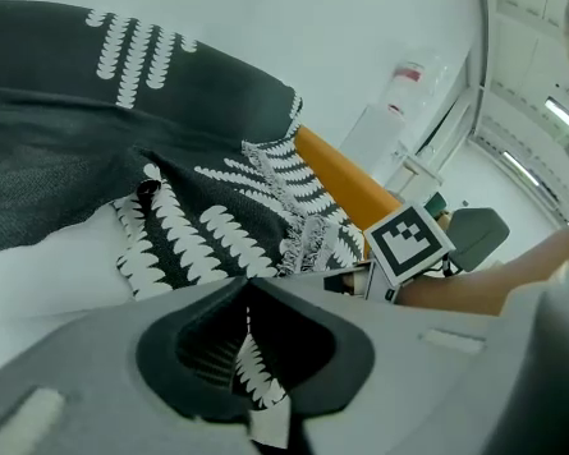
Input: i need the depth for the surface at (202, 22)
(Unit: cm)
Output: 32.3 centimeters
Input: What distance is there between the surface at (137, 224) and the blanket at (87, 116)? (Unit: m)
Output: 0.361 meters
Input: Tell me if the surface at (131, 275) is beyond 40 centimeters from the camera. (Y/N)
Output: N
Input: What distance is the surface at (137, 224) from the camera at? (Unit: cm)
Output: 20.5 centimeters
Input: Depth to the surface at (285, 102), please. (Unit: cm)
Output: 63.2 centimeters
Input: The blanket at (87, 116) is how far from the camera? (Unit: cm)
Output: 25.3 centimeters
